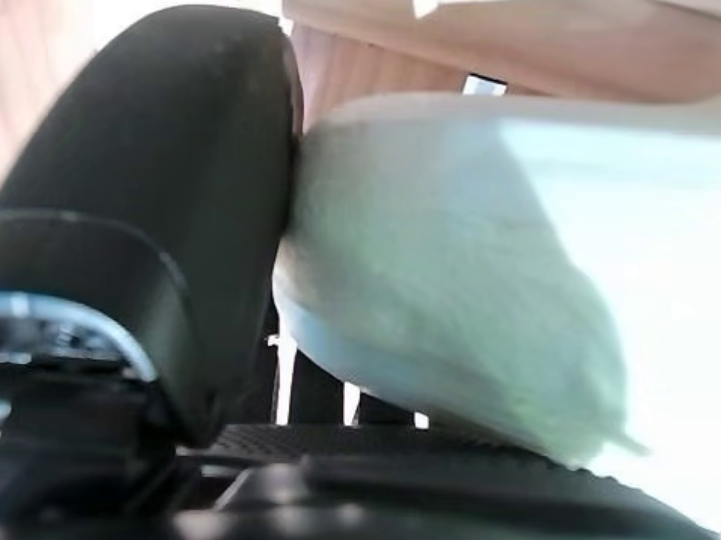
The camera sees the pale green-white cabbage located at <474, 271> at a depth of 8 centimeters.
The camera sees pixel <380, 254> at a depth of 9 centimeters.
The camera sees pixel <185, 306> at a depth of 5 centimeters.
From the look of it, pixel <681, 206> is 9 centimeters from the camera.
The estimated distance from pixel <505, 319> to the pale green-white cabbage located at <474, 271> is 1 centimeter.
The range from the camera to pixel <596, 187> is 9 centimeters.
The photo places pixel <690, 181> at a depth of 9 centimeters.
